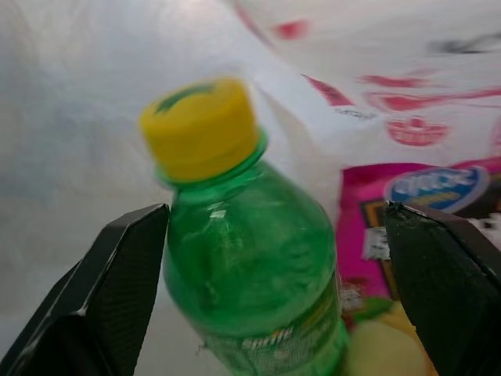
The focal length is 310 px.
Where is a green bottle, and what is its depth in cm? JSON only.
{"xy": [250, 258], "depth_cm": 9.0}
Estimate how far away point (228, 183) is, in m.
0.088
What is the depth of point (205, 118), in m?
0.075
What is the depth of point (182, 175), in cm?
8.6
